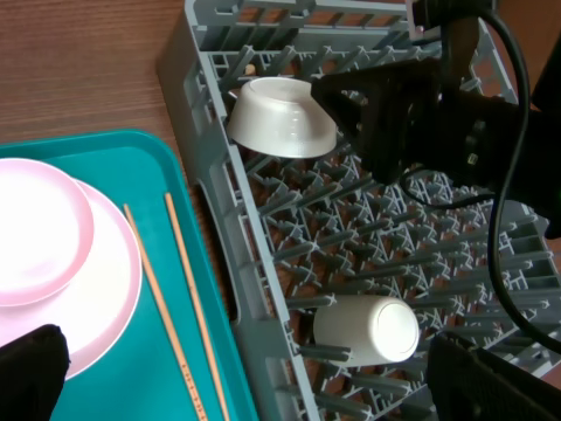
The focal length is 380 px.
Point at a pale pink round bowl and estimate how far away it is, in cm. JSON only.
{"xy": [7, 226], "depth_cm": 33.7}
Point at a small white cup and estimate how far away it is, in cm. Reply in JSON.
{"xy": [279, 124], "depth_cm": 36.5}
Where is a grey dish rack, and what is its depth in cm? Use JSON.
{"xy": [326, 235], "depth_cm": 47.0}
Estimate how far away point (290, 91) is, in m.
0.381
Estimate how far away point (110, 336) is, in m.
0.339
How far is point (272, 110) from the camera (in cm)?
36.5
